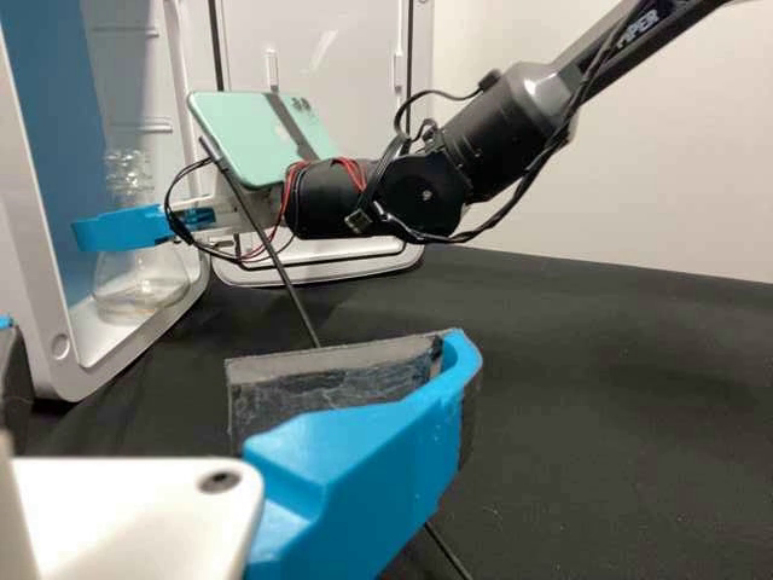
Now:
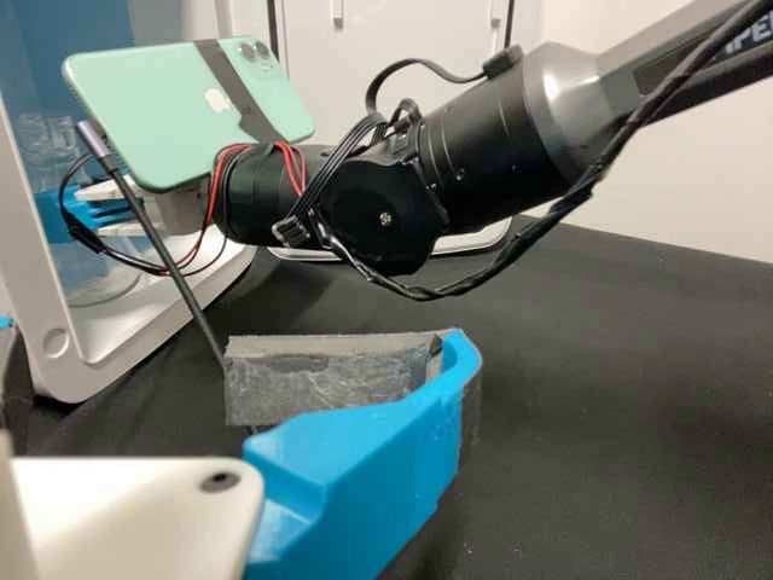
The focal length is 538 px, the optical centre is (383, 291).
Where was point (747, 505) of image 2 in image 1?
[613, 416]
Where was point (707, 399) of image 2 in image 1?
[583, 356]
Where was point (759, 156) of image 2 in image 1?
[604, 183]
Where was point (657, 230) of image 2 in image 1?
[539, 246]
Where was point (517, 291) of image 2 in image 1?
[436, 297]
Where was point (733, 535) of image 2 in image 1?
[605, 434]
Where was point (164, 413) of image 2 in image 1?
[154, 406]
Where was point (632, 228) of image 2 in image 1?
[520, 247]
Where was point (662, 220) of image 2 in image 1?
[542, 238]
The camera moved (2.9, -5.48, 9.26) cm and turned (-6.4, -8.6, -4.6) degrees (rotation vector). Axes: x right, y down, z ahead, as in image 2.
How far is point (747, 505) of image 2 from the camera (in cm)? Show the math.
In image 1: (613, 416)
Lens distortion: too large to triangulate
Depth by eye: about 31.7 cm
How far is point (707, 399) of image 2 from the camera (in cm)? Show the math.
In image 1: (583, 356)
Lens distortion: small
Without the rotation = (583, 356) rotated by (6.4, 8.6, 4.6) degrees = (675, 318)
Parallax in y = 318 - 399 = -81 px
Pixels from centre = 318 - 291 = 27 px
Depth = (focal length * move down - pixels from centre * move ahead) / parallax = (538 * (-5.48) - 27 * 9.26) / (-81) = (-2948.24 - 250.02) / (-81) = -3198.26 / (-81) = 39.5 cm
